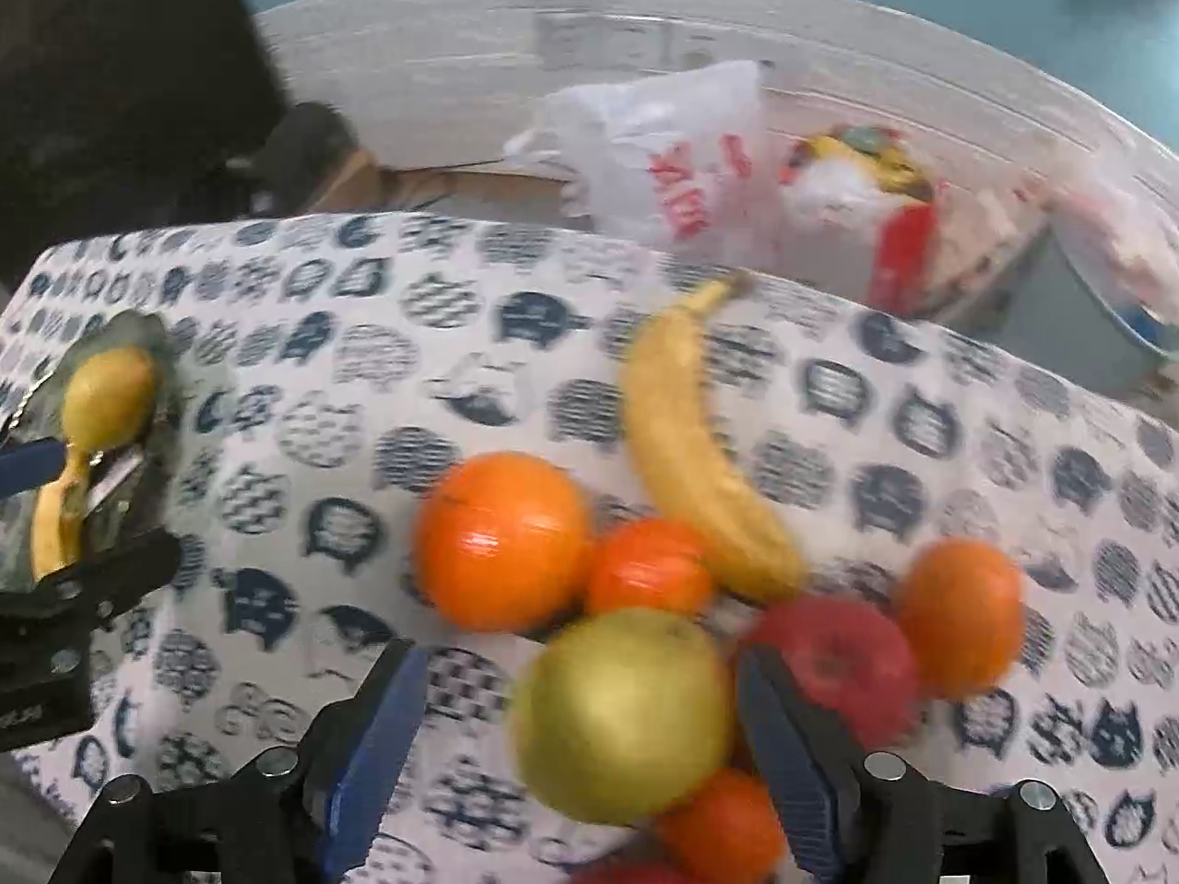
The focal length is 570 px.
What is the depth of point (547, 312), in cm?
27.2
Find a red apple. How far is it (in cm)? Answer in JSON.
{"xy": [847, 654], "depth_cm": 16.4}
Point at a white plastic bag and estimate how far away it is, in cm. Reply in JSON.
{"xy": [674, 159], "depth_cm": 55.0}
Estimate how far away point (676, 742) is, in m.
0.152
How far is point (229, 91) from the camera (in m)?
0.599
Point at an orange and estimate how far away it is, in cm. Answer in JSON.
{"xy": [504, 542], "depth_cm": 18.5}
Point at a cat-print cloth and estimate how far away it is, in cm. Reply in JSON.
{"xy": [351, 355], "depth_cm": 26.3}
